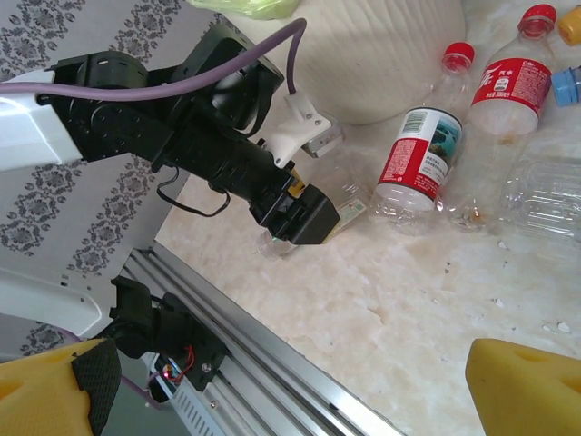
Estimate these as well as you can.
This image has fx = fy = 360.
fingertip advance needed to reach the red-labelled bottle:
27.6 cm
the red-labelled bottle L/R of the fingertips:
right
